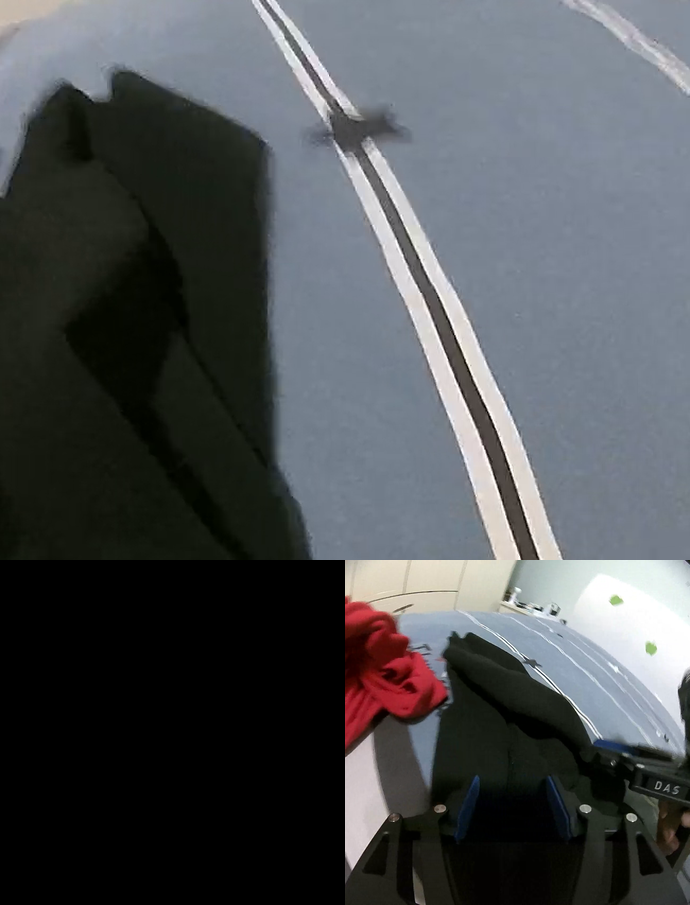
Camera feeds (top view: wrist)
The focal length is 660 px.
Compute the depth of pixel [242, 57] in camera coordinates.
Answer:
35.6 centimeters
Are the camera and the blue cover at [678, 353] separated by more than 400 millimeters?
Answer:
No
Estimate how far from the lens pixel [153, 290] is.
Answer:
17.7 centimeters
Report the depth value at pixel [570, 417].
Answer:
15.2 centimeters
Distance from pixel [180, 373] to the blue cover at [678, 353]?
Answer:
13.5 centimeters
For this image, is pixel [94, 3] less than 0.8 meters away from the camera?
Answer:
Yes
